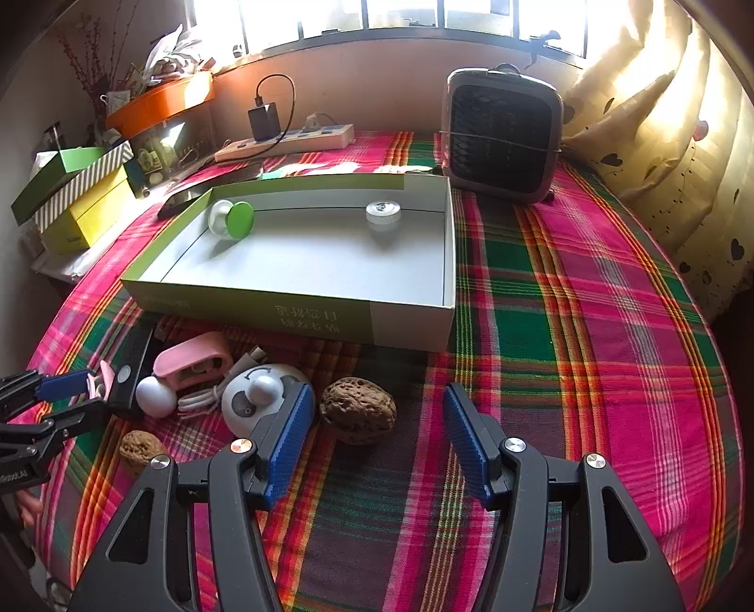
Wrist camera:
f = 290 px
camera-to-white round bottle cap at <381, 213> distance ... 20.9 cm
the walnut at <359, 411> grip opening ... 2.6 cm
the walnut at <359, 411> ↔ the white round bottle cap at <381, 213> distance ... 15.3 cm
